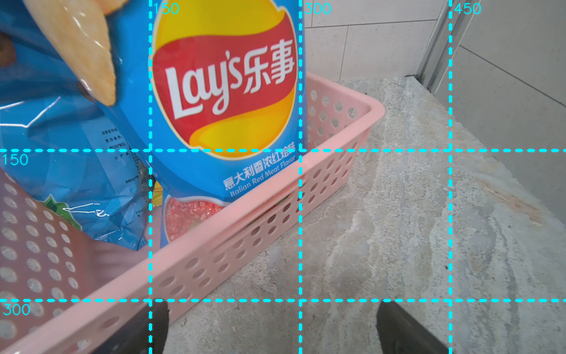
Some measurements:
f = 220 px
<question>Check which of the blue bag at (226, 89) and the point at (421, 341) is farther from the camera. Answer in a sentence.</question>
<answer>Of the pair the blue bag at (226, 89) and the point at (421, 341), the one farther out is the blue bag at (226, 89).</answer>
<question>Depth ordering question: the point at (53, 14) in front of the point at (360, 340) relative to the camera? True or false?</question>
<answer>True.</answer>
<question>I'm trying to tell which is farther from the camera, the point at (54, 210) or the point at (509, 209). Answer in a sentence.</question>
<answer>From the camera's viewpoint, the farther of the point at (54, 210) and the point at (509, 209) is the point at (509, 209).</answer>
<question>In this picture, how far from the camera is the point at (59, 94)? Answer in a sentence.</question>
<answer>The estimated depth of the point at (59, 94) from the camera is 13.2 centimetres.</answer>
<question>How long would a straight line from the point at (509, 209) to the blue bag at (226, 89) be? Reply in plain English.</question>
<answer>Straight-line distance, the point at (509, 209) to the blue bag at (226, 89): 26.9 centimetres.</answer>
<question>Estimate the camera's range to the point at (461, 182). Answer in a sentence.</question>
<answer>From the viewpoint of this photo, the point at (461, 182) is 23.7 centimetres away.</answer>
